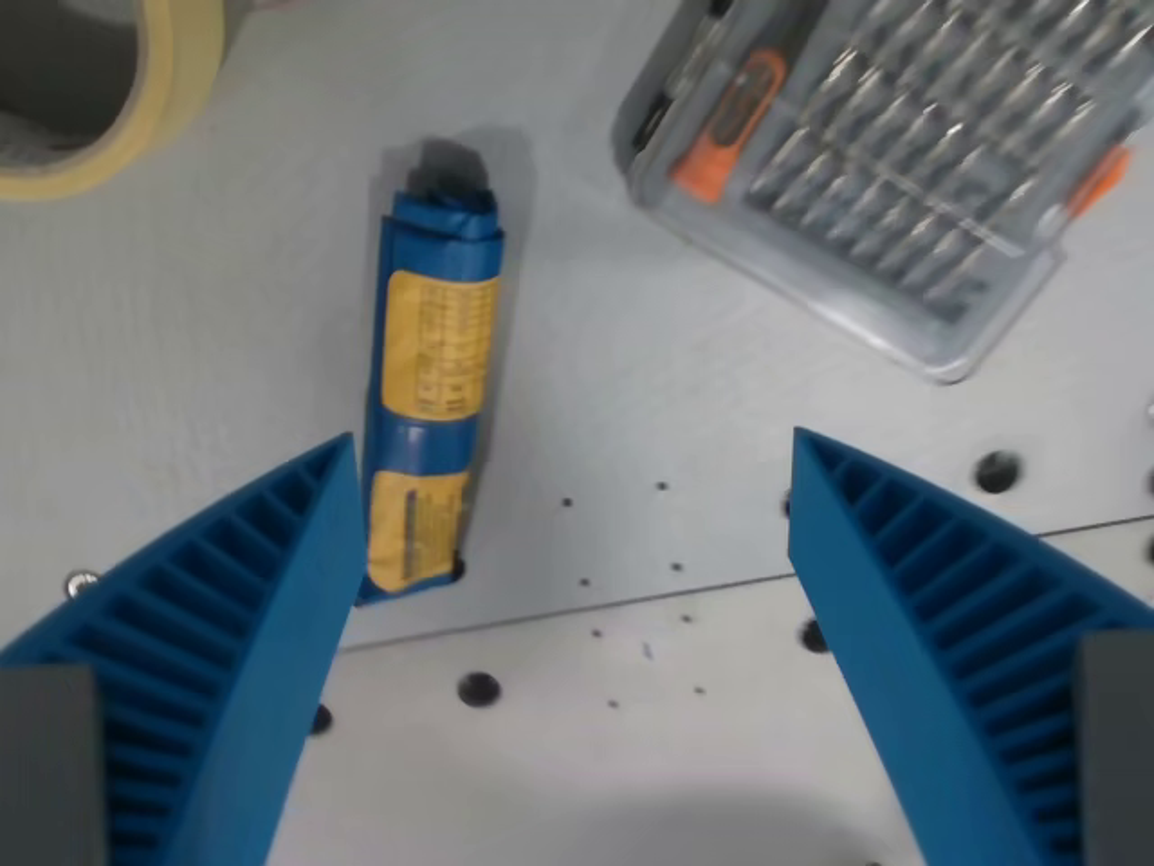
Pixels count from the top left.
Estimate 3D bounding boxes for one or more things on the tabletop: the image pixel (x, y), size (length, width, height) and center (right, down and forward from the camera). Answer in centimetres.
blue battery pack: [440, 253], [14.6, 3.8, 3.1], [-5.1, -1.2, 37.2] cm

